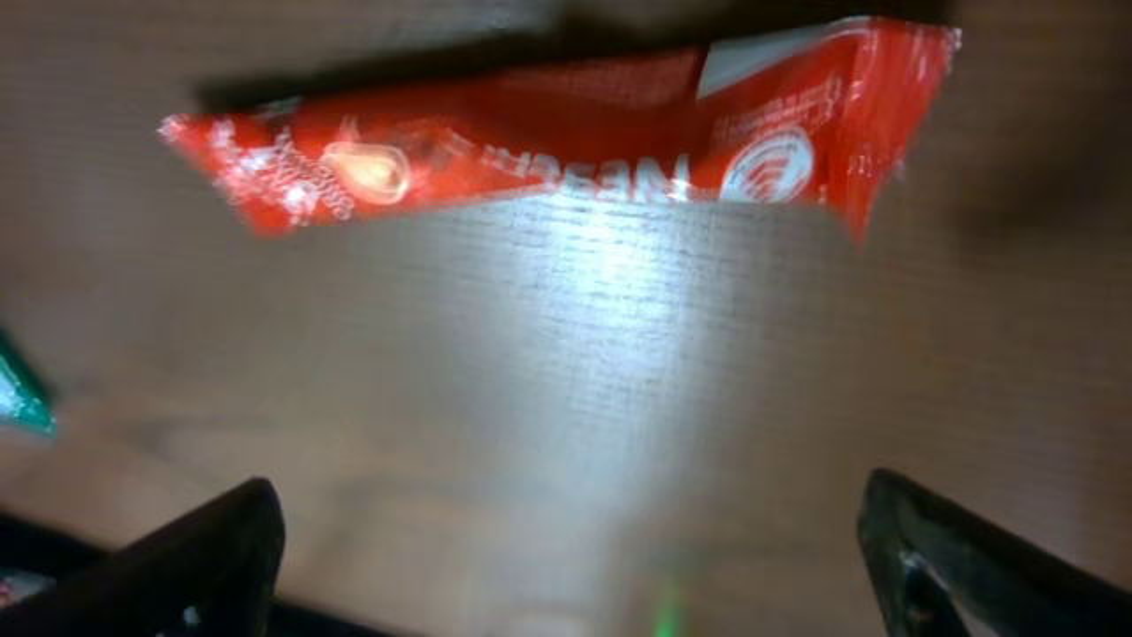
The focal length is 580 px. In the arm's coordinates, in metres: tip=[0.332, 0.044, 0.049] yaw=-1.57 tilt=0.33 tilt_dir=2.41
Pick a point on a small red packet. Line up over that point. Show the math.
Small red packet: at (772, 117)
Where the gripper would land: (617, 305)
Offset right in the image ~ 0.023 m
Offset up in the image ~ 0.058 m
Image right, in the arm's axes = (cos(yaw), sin(yaw)) = (cos(-1.57), sin(-1.57)) = (0.001, -1.000)
Image up, in the arm's axes = (-sin(yaw), cos(yaw)) = (1.000, 0.001)
Move = offset right * image right + offset up * image up = 0.023 * (0.001, -1.000) + 0.058 * (1.000, 0.001) = (0.058, -0.023) m
Target = tip + move = (0.332, 0.044) + (0.058, -0.023) = (0.390, 0.021) m
Distance to move = sqrt(0.058**2 + (-0.023)**2) = 0.062 m
Lined up already (within 0.02 m)? 0.062 >= 0.02, so no
